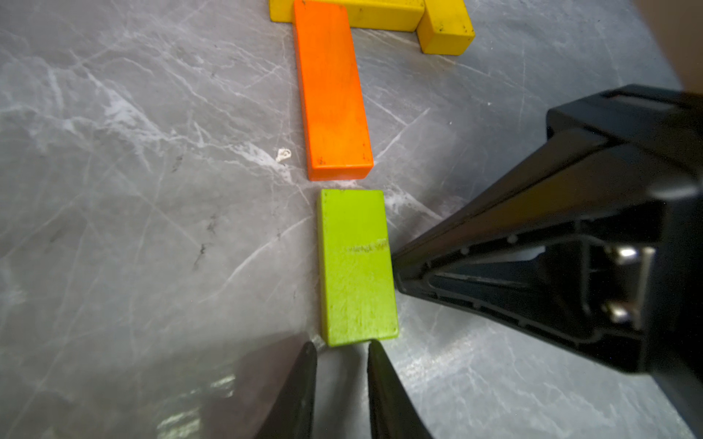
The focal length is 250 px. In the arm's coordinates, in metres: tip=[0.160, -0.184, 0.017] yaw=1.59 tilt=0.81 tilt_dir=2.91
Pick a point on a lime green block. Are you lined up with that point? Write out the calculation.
Lime green block: pixel (360, 314)
Spot straight below the gripper: (340, 350)
Offset right in the image ≈ 0.004 m
Offset up in the image ≈ 0.014 m
Image right, in the arm's axes = (cos(yaw), sin(yaw)) = (cos(1.59), sin(1.59)) = (-0.019, 1.000)
Image up, in the arm's axes = (-sin(yaw), cos(yaw)) = (-1.000, -0.019)
Move = offset right × image right + offset up × image up = 0.004 × (-0.019, 1.000) + 0.014 × (-1.000, -0.019) = (-0.014, 0.004) m
New position = tip + move = (0.160, -0.184) + (-0.014, 0.004) = (0.146, -0.180) m
Distance to move = √((-0.014)² + 0.004²) = 0.015 m
Lined up (within 0.02 m)? 0.015 < 0.02, so yes
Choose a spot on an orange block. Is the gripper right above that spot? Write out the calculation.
Orange block: pixel (338, 142)
Spot straight below the gripper: (340, 350)
Offset right in the image ≈ -0.005 m
Offset up in the image ≈ 0.082 m
Image right, in the arm's axes = (cos(yaw), sin(yaw)) = (cos(1.59), sin(1.59)) = (-0.019, 1.000)
Image up, in the arm's axes = (-sin(yaw), cos(yaw)) = (-1.000, -0.019)
Move = offset right × image right + offset up × image up = -0.005 × (-0.019, 1.000) + 0.082 × (-1.000, -0.019) = (-0.082, -0.007) m
New position = tip + move = (0.160, -0.184) + (-0.082, -0.007) = (0.078, -0.191) m
Distance to move = √((-0.082)² + (-0.007)²) = 0.082 m
Lined up (within 0.02 m)? 0.082 ≥ 0.02, so no
